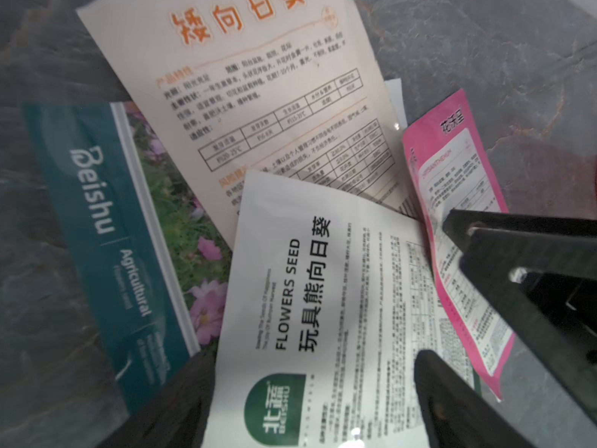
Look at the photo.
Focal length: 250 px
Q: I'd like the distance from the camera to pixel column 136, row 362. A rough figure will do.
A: 93 mm
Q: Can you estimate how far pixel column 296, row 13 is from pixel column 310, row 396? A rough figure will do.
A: 160 mm
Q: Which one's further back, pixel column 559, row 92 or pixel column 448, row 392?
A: Pixel column 559, row 92
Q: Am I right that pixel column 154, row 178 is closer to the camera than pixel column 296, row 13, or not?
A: Yes
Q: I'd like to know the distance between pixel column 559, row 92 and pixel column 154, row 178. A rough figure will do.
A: 365 mm
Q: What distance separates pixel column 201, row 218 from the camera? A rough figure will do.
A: 103 mm
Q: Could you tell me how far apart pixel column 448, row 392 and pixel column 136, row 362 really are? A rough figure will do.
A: 103 mm
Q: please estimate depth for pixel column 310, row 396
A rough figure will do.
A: 104 mm
